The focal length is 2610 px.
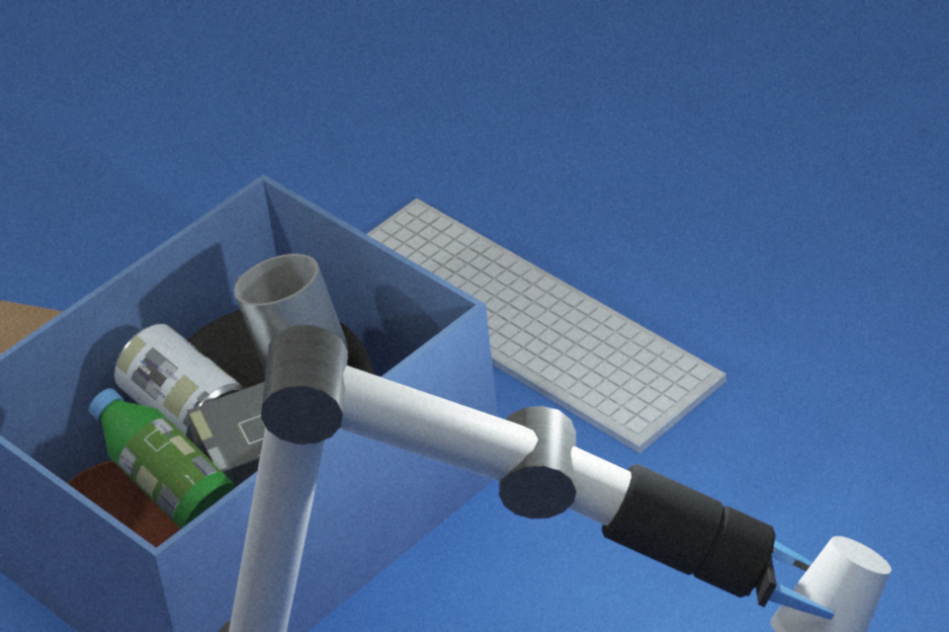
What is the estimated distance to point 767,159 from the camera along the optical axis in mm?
2838

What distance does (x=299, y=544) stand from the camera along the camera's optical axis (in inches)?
79.72

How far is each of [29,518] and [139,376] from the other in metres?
0.170

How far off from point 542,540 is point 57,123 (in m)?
0.876

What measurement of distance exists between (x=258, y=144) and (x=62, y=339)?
22.48 inches

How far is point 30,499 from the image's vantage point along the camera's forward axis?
91.10 inches

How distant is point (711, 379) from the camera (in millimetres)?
2572

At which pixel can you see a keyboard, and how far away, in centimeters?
[559, 332], 263.7 centimeters

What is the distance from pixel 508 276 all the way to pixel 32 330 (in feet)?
1.609

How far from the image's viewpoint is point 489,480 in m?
2.509

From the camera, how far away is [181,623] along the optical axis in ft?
7.360

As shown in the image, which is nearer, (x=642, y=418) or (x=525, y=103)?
(x=642, y=418)

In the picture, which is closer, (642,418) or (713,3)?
(642,418)

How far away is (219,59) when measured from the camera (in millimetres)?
3056

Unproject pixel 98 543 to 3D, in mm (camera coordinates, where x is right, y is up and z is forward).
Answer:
(-325, -197, 2254)

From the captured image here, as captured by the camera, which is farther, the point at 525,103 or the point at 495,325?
the point at 525,103

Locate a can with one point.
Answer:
[170, 374]

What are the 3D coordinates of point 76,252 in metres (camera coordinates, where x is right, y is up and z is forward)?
(-0.429, 0.069, 2.818)

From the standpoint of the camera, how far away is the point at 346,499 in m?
2.345
